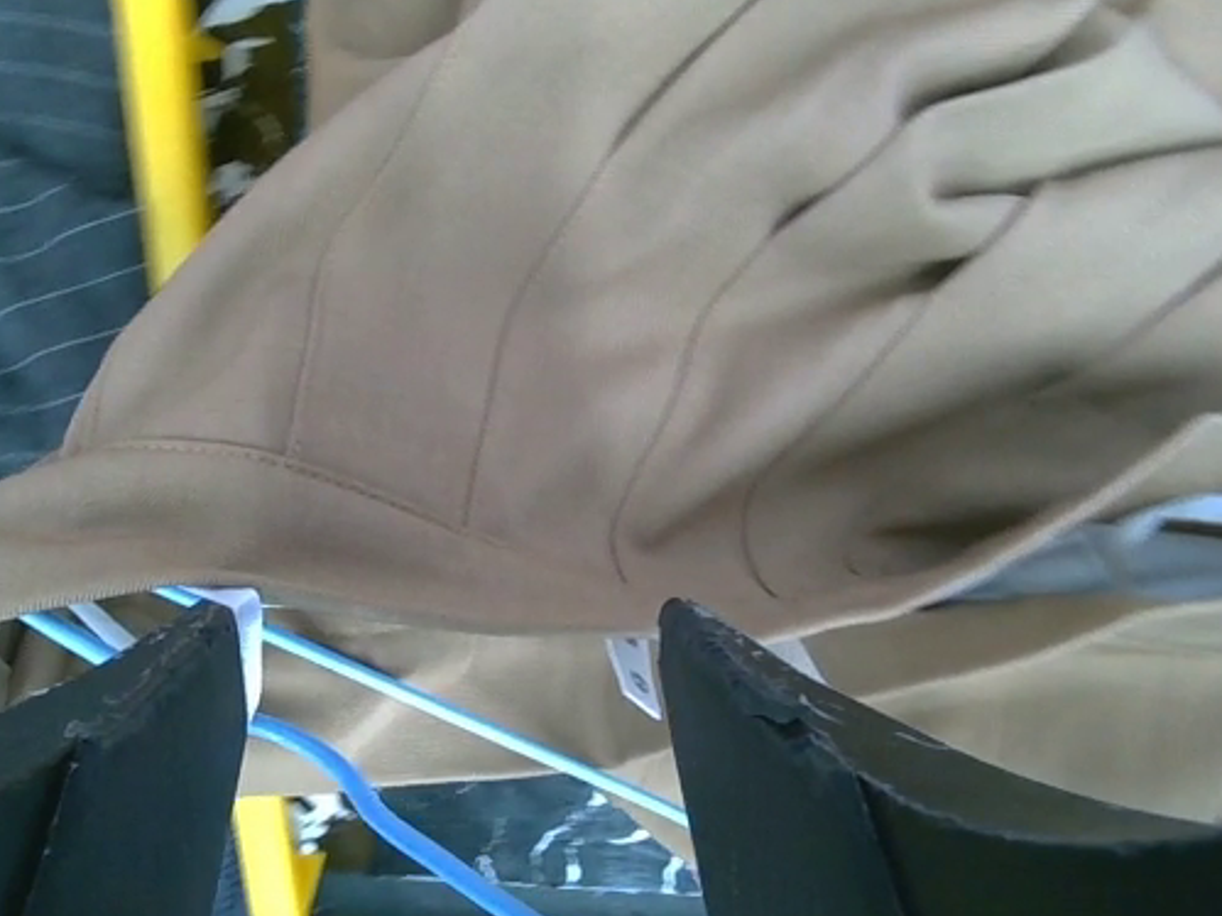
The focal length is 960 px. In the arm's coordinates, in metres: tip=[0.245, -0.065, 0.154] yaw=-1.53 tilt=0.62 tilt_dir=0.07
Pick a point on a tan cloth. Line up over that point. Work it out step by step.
Tan cloth: pixel (760, 260)
Spot straight below the gripper: (476, 519)
Gap right in the image ≈ 0.064 m
Gap up in the image ≈ 0.055 m
Image right, in the arm's axes = (cos(yaw), sin(yaw)) = (cos(-1.53), sin(-1.53)) = (0.041, -0.999)
Image up, in the arm's axes = (-sin(yaw), cos(yaw)) = (0.999, 0.041)
Move = gap right × image right + gap up × image up = 0.064 × (0.041, -0.999) + 0.055 × (0.999, 0.041) = (0.058, -0.062) m
Target = tip + move = (0.245, -0.065) + (0.058, -0.062) = (0.303, -0.127) m
Length of the move = √(0.058² + (-0.062)²) = 0.085 m
Lined up before moving (within 0.02 m)? 0.085 ≥ 0.02, so no
